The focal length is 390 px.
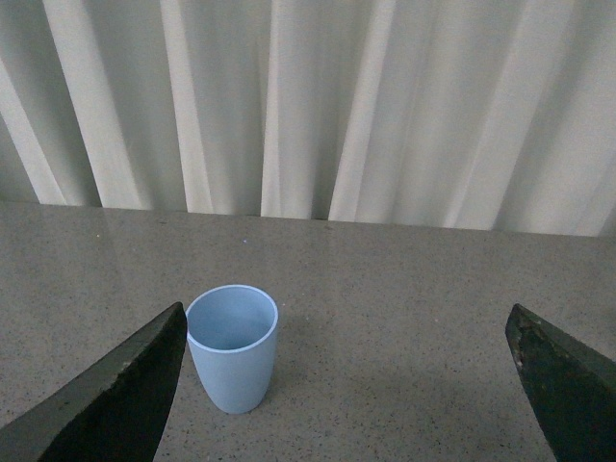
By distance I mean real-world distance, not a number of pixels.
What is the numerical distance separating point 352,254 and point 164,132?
36.2cm

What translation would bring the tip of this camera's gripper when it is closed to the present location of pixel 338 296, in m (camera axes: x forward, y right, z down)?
(0.406, 0.031, 0.058)

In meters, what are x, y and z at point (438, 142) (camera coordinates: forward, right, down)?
(0.598, 0.204, -0.146)

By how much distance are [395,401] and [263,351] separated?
6.11 inches

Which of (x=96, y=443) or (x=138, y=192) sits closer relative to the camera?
(x=96, y=443)

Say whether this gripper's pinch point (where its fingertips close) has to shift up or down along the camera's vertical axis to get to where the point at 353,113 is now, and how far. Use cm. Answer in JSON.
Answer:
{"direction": "up", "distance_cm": 20.0}

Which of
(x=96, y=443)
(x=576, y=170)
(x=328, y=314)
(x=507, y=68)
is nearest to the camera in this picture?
(x=96, y=443)

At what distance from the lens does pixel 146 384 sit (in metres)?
0.079

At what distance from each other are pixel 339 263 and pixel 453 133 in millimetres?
267

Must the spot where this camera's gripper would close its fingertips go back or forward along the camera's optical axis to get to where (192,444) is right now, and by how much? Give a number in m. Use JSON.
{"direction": "forward", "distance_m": 0.234}

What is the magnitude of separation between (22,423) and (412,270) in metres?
0.542

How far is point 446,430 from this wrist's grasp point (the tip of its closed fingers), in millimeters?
319

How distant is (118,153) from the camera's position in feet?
2.016

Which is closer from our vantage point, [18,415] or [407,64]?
[18,415]

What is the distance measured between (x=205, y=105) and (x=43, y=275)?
328mm

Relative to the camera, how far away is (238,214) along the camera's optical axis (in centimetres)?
70.1

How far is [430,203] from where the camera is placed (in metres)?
0.662

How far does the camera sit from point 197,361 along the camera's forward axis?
316 millimetres

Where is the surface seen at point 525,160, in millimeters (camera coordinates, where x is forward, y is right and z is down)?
(618, 352, -124)

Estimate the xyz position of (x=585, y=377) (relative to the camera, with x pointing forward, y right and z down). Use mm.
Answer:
(74, 54, 28)

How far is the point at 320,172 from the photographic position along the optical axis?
0.641 meters

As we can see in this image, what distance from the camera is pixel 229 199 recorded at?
67.2 cm

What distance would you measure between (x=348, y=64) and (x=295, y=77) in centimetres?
8.2

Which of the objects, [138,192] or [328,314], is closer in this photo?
[328,314]

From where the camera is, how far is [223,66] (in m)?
0.546

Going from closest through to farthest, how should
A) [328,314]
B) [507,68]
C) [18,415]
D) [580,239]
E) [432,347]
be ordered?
[18,415], [432,347], [328,314], [507,68], [580,239]

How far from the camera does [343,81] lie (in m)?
0.558
